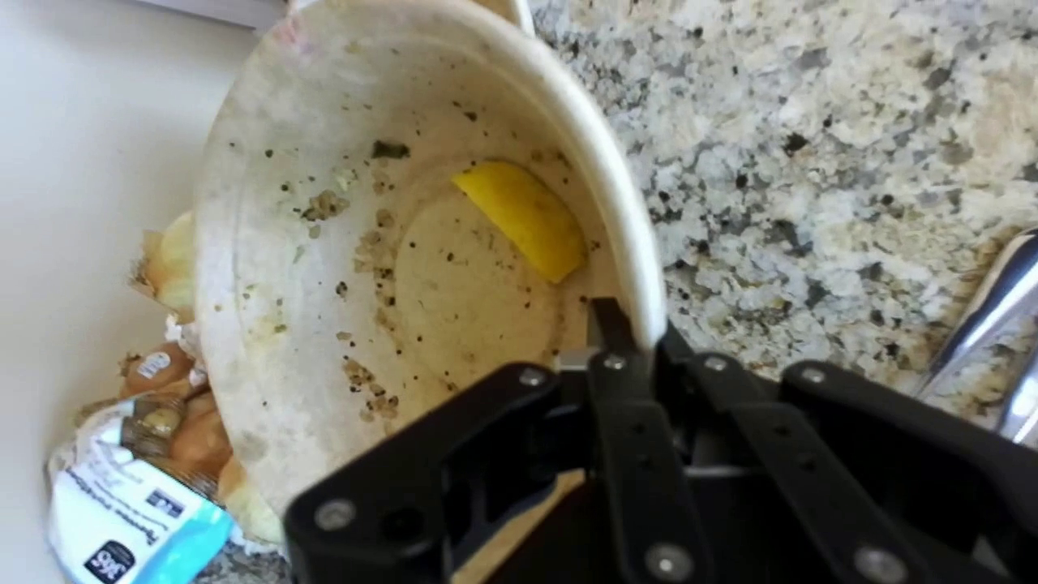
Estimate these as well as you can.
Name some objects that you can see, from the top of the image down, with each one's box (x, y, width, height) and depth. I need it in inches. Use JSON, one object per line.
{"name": "yellow lemon wedge", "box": [452, 161, 134, 123], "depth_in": 8.8}
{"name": "yellow onion", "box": [132, 212, 62, 112], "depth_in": 17.0}
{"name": "shiny metal utensil", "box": [913, 226, 125, 173], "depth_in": 9.4}
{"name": "blue white plastic package", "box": [47, 400, 187, 184], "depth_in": 17.1}

